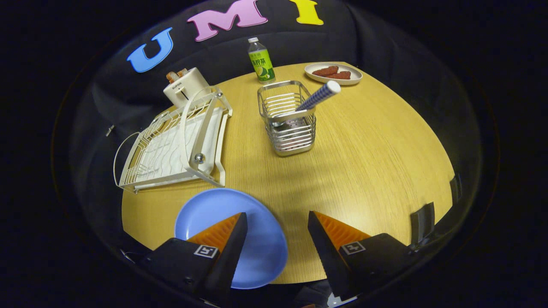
farther item, the plate at column 260, row 245 vs the spoon at column 319, row 96: the plate
the plate at column 260, row 245 distance from the spoon at column 319, row 96: 23 centimetres
distance from camera to the spot at pixel column 215, row 203: 21 centimetres
the spot at pixel column 195, row 154-to-spot at pixel column 259, row 61 depth gap: 15 centimetres
depth margin the spot at pixel column 250, row 70 over the spot at pixel column 344, row 95: 27 centimetres
the spot at pixel column 272, row 190 compared to the spot at pixel column 224, row 224, nearer: the spot at pixel column 224, row 224
estimated 3D distance, the spot at pixel column 195, row 154 to the spot at pixel column 215, row 203: 10 centimetres
